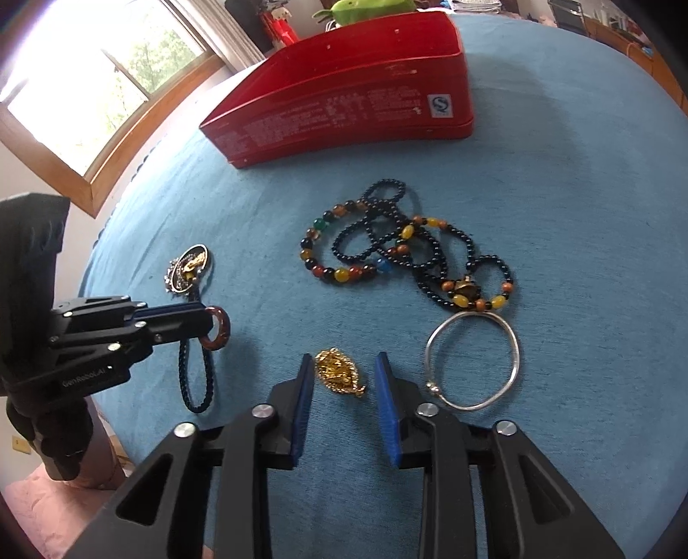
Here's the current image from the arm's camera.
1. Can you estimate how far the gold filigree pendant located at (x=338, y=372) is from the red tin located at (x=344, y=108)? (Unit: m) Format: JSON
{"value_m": 0.178}
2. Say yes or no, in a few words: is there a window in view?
Yes, at the upper left.
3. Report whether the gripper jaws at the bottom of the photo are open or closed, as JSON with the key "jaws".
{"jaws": "open"}
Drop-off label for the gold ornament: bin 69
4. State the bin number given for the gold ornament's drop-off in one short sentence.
The gold ornament goes in bin 69.
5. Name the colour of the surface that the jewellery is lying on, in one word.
Blue
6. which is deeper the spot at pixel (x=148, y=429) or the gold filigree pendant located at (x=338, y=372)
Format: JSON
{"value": "spot at pixel (x=148, y=429)"}
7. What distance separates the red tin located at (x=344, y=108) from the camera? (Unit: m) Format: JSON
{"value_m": 0.159}
